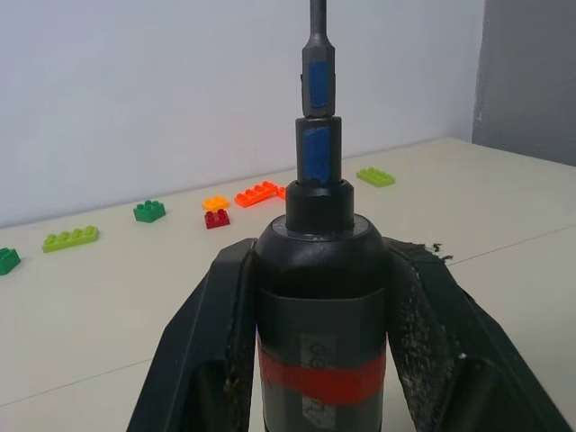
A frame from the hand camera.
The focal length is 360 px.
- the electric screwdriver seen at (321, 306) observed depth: 7.8 cm
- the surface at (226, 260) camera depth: 8.2 cm
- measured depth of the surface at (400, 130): 72.5 cm
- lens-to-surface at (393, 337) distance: 8.4 cm
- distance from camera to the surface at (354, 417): 8.6 cm
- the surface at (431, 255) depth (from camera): 7.8 cm
